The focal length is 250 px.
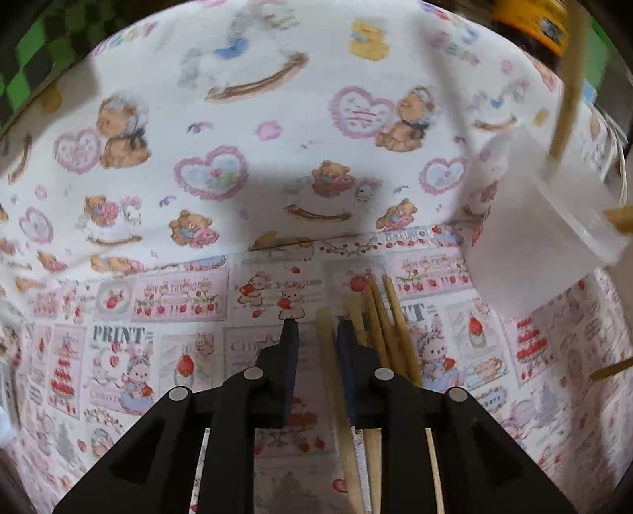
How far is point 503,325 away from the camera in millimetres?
127

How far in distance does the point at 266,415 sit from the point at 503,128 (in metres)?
0.182

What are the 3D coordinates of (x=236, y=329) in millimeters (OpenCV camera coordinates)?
(-44, 40, 128)

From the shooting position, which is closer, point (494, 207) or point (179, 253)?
point (494, 207)

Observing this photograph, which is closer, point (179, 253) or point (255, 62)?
point (255, 62)

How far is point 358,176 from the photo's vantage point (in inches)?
4.87

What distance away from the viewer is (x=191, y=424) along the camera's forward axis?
0.183ft

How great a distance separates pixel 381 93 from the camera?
0.277ft

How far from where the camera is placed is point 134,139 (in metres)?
0.075

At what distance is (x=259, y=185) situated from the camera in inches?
4.58

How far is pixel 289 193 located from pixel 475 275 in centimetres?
13.2

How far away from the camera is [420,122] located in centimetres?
9.9

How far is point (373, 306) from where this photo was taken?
0.444 ft

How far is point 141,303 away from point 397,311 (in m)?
0.162

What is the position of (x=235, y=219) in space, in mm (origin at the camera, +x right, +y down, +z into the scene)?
(-46, -21, 132)

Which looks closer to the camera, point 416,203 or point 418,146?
point 418,146

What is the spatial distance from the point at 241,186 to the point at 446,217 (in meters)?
0.146

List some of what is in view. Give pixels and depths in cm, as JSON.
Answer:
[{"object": "bench", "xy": [164, 357], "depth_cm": 11.5}]
